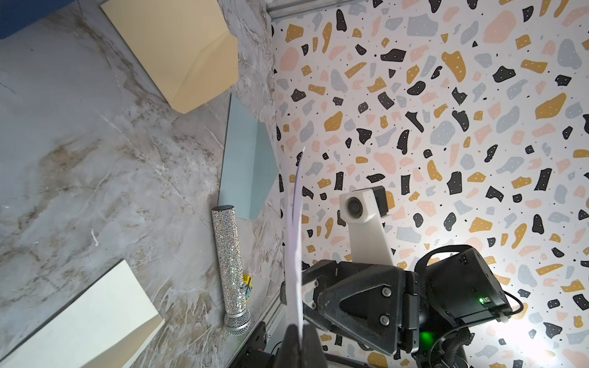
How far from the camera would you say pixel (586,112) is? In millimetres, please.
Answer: 523 mm
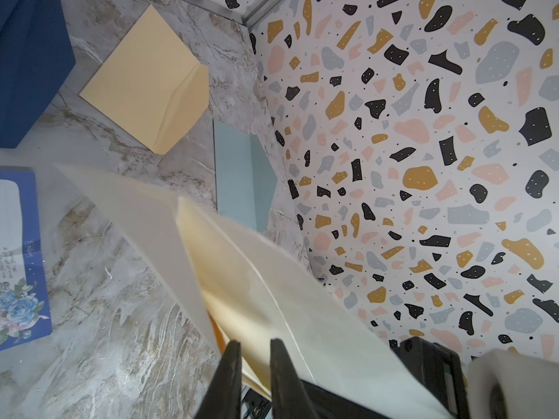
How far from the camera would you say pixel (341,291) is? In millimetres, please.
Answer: 743 mm
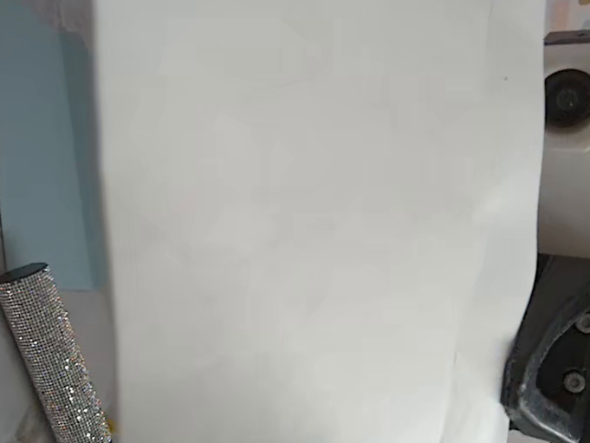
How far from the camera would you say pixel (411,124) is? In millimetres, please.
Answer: 98 mm
